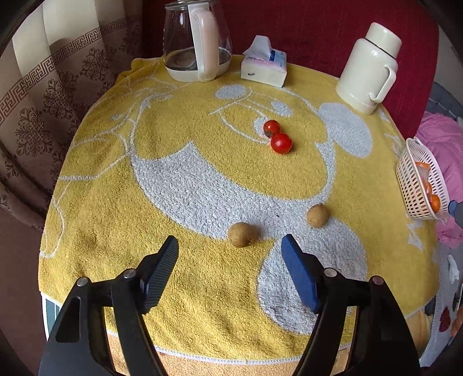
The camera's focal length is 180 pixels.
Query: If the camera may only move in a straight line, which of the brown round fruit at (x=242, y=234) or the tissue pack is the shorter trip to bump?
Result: The brown round fruit.
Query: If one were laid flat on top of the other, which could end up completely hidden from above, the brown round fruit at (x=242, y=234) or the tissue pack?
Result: The brown round fruit.
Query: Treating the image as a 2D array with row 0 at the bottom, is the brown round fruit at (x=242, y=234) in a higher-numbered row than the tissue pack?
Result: No.
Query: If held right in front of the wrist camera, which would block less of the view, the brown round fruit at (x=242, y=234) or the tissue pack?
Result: The brown round fruit.
